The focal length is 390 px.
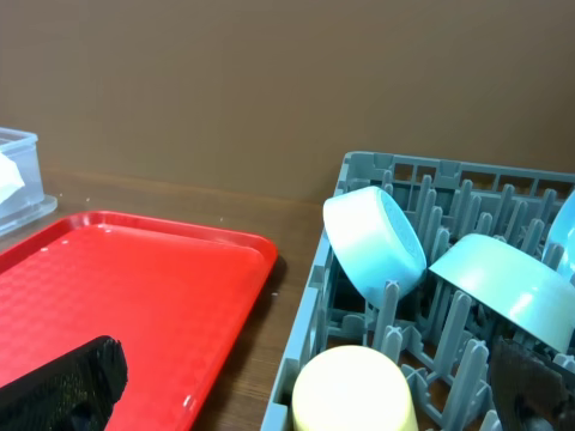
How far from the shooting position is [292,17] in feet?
1.725

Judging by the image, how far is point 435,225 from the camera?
18.49 inches

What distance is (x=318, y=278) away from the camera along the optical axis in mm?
283

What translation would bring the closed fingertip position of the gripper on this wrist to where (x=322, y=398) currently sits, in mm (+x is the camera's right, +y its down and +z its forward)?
(12, 51, 86)

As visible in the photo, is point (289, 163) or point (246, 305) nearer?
point (246, 305)

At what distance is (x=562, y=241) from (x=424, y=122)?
236 millimetres

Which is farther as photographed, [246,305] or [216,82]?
[216,82]

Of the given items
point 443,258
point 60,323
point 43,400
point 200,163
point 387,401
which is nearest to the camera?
point 43,400

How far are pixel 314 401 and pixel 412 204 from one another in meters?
0.436

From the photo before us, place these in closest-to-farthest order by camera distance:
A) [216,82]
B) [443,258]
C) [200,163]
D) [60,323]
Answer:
1. [443,258]
2. [60,323]
3. [216,82]
4. [200,163]

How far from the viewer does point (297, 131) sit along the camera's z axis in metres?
0.593

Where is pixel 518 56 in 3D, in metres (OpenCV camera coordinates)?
(0.294, -0.202, 0.477)

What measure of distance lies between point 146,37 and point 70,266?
0.358 metres

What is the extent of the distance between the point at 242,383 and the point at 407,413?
0.174m

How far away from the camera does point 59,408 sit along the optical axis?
0.074 metres

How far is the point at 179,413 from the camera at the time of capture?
28.8 cm

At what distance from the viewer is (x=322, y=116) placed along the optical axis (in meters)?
0.574

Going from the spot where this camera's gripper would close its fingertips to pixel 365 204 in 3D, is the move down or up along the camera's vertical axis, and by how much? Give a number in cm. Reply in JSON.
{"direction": "up", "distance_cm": 4.4}

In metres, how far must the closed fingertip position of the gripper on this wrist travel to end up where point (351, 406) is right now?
0.099

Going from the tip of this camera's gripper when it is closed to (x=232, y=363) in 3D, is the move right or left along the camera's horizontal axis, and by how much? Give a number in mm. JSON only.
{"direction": "left", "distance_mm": 50}

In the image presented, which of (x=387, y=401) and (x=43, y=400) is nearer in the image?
(x=43, y=400)

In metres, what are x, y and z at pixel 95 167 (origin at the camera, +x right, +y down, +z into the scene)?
(-0.353, -0.090, 0.730)

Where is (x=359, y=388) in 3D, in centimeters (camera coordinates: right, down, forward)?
(3.4, 8.2, 18.2)

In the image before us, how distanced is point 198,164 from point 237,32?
22.2cm

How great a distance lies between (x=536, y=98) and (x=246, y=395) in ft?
1.642

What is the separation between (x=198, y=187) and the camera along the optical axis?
2.243 feet

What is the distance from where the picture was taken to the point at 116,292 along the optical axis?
412 millimetres
